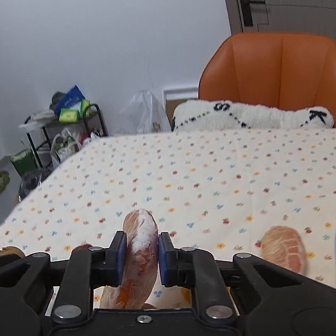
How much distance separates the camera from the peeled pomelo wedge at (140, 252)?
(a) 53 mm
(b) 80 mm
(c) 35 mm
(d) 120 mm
d

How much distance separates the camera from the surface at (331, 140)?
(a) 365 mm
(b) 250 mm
a

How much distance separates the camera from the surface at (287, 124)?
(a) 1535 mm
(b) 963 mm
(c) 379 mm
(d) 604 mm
d

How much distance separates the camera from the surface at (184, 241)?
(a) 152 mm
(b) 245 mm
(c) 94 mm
b

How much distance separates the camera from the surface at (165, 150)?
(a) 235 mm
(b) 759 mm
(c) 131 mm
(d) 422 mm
d

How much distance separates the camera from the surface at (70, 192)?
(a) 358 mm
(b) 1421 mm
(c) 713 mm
a

